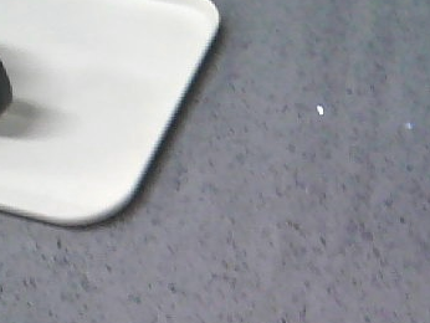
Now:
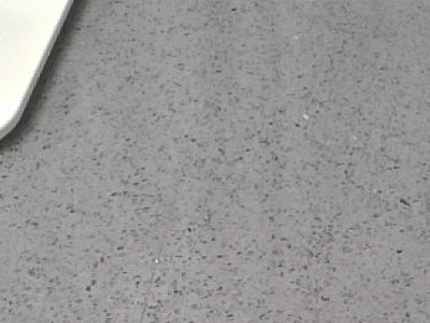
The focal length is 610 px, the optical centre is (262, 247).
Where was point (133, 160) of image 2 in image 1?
[236, 243]
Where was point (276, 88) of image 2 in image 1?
[384, 179]
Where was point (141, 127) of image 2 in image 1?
[246, 209]
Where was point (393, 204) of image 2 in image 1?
out of view
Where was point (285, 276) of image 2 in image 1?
out of view
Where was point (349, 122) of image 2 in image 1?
out of view
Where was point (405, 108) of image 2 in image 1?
out of view
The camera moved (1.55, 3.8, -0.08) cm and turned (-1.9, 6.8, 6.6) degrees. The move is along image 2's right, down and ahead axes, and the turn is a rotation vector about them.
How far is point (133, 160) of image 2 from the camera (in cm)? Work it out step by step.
Same point in image 1: (236, 243)
Lens distortion: small
Without the rotation = (236, 243) rotated by (1.9, -6.8, -6.6) degrees = (161, 230)
Parallax in y = 230 - 160 = 70 px
Pixels from centre = 230 - 247 = -17 px
Depth = (focal length * move down - pixels from centre * move ahead) / parallax = (610 * 3.8 - (-17) * (-0.08)) / 70 = (2318 - 1.36) / 70 = 2316.64 / 70 = 33.1 cm
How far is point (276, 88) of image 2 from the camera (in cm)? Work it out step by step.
Same point in image 1: (384, 179)
Lens distortion: small
Without the rotation = (384, 179) rotated by (1.9, -6.8, -6.6) degrees = (301, 150)
Parallax in y = 150 - 88 = 62 px
Pixels from centre = 150 - 247 = -97 px
Depth = (focal length * move down - pixels from centre * move ahead) / parallax = (610 * 3.8 - (-97) * (-0.08)) / 62 = (2318 - 7.76) / 62 = 2310.24 / 62 = 37.3 cm
